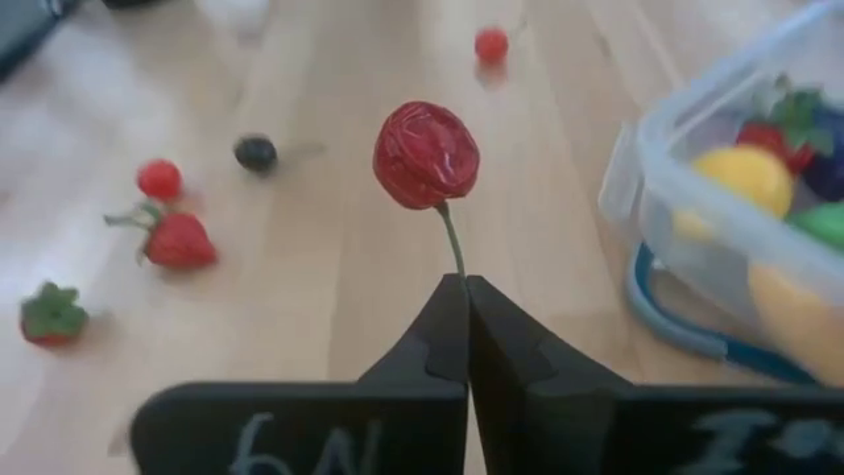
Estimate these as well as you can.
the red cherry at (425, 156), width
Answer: about 2.5cm
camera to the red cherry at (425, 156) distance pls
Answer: about 10.1cm
